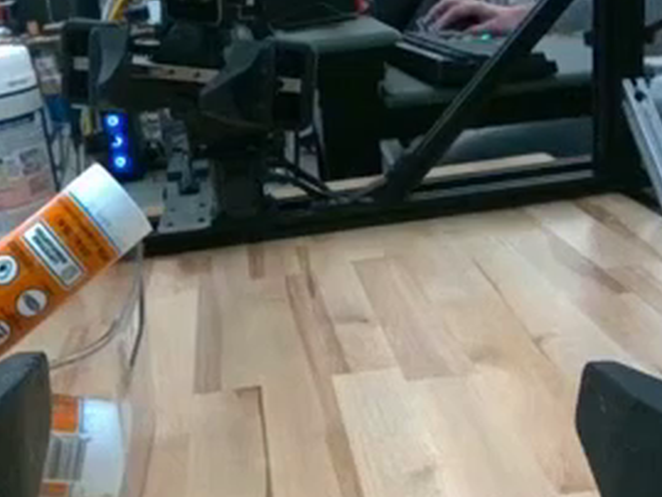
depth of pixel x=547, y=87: 80.5 centimetres
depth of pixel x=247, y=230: 71.0 centimetres
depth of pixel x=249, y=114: 60.9 centimetres
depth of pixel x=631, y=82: 72.9 centimetres
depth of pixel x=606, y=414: 10.5 centimetres
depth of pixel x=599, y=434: 10.7 centimetres
